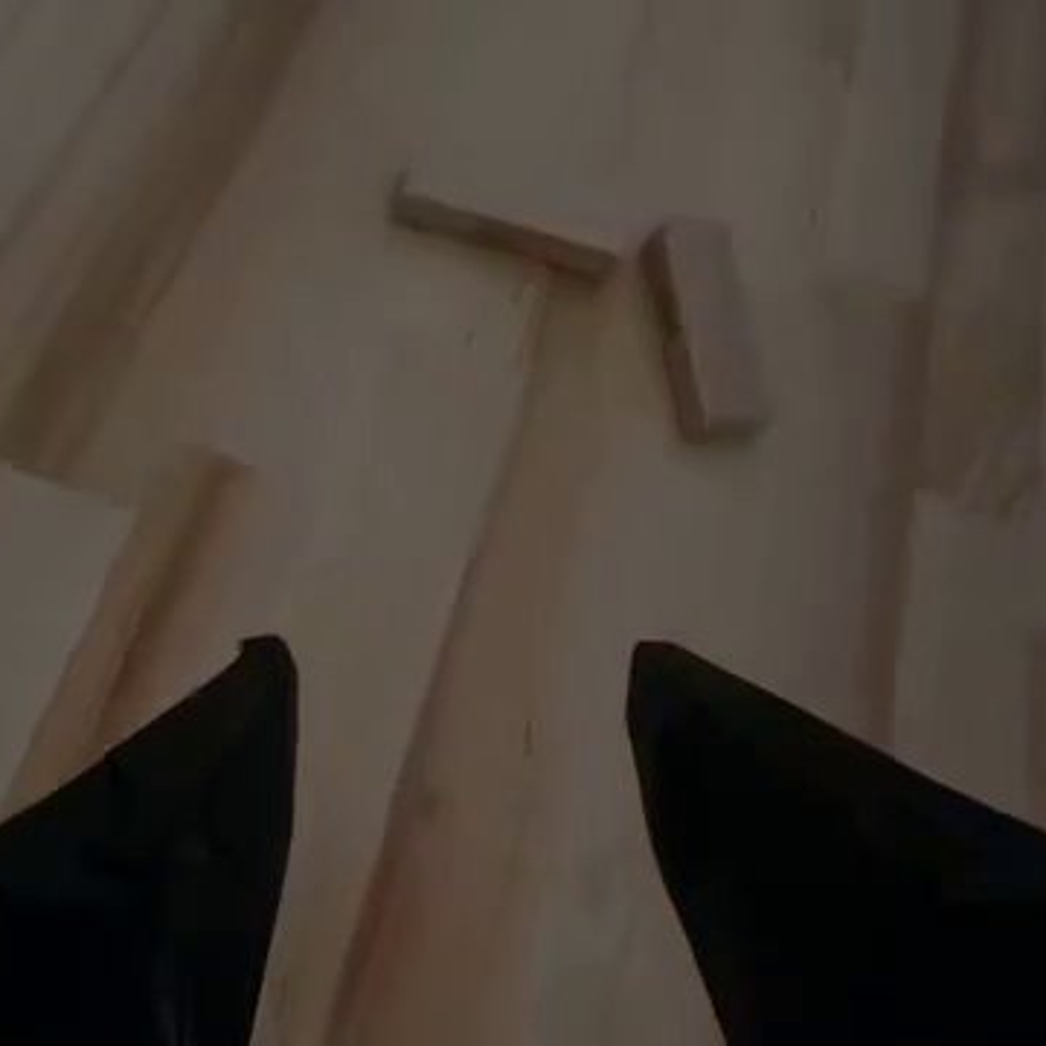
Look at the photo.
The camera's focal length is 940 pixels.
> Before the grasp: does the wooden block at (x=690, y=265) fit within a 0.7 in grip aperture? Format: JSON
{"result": false}
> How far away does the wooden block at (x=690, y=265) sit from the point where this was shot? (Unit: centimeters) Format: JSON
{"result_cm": 31.3}
